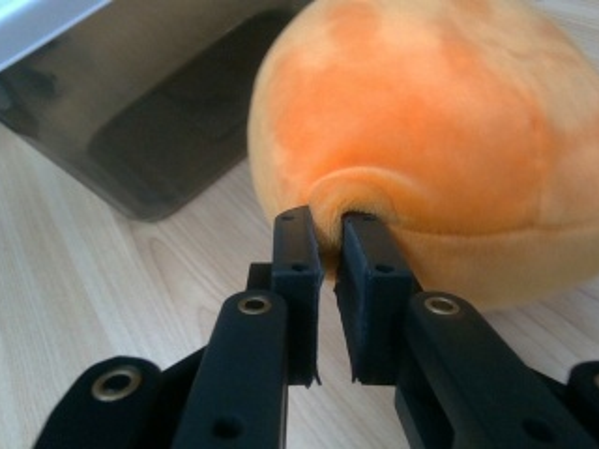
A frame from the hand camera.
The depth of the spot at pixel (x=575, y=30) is 24.3 cm.
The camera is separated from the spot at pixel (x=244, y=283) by 20.5 cm.
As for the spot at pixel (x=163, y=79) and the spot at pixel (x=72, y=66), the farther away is the spot at pixel (x=163, y=79).
